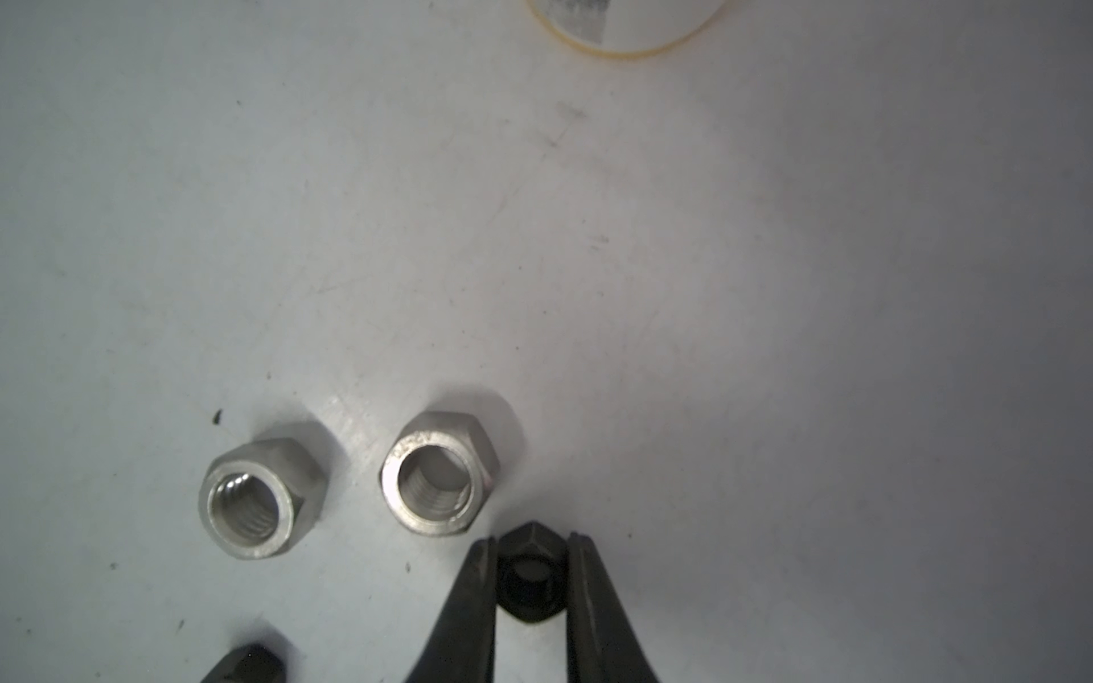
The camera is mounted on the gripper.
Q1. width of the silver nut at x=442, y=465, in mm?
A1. 24mm

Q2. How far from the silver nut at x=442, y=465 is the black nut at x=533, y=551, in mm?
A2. 29mm

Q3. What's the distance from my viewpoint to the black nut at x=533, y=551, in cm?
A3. 8.8cm

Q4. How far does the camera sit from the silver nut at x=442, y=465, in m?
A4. 0.094m

